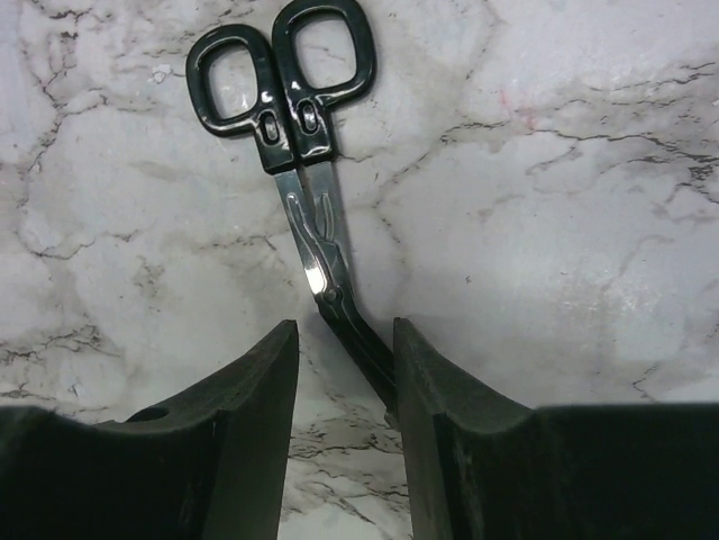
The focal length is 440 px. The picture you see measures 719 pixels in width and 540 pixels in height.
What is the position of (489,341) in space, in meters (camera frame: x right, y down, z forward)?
(0.042, 0.023, 0.147)

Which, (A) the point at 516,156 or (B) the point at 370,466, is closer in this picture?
(A) the point at 516,156

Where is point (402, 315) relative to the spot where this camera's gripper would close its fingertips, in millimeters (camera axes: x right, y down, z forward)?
(20, -5, 2)

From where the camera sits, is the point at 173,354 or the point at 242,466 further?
the point at 173,354

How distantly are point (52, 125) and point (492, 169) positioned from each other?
0.161 meters

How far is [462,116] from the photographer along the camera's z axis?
13.2 cm

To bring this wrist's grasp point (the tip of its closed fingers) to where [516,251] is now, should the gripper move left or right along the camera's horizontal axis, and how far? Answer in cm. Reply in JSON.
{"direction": "right", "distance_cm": 5.4}

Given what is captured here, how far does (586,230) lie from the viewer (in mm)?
132

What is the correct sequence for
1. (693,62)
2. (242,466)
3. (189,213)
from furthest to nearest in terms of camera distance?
(189,213) > (693,62) > (242,466)

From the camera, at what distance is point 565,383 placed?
14.4 cm

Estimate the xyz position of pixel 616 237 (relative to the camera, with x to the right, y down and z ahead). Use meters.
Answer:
(0.076, -0.010, 0.130)

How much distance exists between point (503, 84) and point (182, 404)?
0.386 feet

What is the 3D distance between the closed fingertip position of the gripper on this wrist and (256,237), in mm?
45

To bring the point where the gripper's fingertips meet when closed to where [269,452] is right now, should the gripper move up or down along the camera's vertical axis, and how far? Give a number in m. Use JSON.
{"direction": "down", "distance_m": 0.022}

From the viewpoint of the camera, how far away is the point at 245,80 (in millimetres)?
143

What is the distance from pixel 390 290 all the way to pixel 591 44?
92 mm

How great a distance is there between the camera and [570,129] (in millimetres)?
126

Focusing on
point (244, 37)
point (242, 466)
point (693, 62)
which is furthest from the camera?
point (244, 37)

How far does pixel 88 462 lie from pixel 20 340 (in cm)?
19.8

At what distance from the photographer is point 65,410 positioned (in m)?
0.198

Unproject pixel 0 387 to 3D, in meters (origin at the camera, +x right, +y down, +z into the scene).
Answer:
(-0.169, 0.054, 0.204)

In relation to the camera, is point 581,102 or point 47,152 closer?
point 581,102

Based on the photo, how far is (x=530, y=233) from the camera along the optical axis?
5.33 inches

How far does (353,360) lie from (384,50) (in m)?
0.103

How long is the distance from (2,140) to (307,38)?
0.130m

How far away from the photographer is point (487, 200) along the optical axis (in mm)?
136

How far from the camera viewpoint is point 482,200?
0.136m
